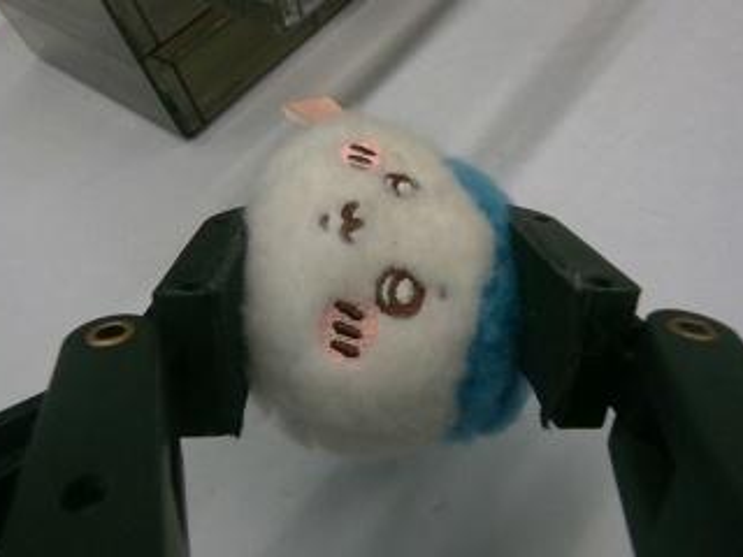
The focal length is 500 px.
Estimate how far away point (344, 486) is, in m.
0.126
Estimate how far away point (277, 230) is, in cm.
9.4
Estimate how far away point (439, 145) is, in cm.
17.9
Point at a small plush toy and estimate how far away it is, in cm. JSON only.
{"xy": [381, 288], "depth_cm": 9.0}
